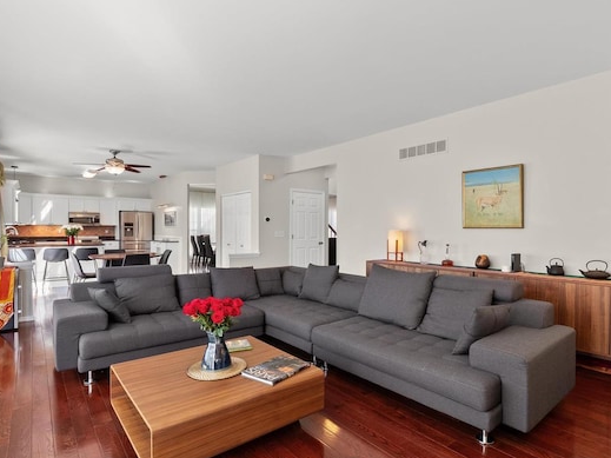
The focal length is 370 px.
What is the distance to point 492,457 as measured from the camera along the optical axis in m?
2.02

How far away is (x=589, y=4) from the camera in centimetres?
238

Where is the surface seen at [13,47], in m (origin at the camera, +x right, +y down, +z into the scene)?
(-2.33, -1.45, 3.21)

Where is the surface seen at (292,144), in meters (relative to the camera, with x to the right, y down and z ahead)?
(-0.20, -1.44, 6.44)

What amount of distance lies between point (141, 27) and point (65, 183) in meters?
9.75

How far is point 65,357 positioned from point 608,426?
403 cm

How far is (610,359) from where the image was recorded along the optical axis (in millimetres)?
3305

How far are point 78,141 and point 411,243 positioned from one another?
5.66 m

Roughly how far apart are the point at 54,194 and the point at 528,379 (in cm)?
1182

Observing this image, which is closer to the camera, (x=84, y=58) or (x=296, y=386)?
(x=296, y=386)

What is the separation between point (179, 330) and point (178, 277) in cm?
96

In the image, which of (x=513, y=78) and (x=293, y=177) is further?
(x=293, y=177)

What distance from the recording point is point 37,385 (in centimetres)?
318

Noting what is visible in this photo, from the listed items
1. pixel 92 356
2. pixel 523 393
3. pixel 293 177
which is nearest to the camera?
pixel 523 393

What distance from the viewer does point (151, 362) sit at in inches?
103

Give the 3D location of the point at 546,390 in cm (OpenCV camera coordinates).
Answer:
(151, 101, 222)

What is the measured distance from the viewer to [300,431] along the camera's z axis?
7.73 ft

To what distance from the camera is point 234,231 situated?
27.0 feet

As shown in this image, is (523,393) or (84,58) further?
(84,58)

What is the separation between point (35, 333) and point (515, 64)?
19.8ft

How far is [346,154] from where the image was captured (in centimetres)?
631

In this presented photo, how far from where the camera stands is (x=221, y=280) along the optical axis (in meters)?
4.42

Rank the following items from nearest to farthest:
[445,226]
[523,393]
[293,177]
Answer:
1. [523,393]
2. [445,226]
3. [293,177]
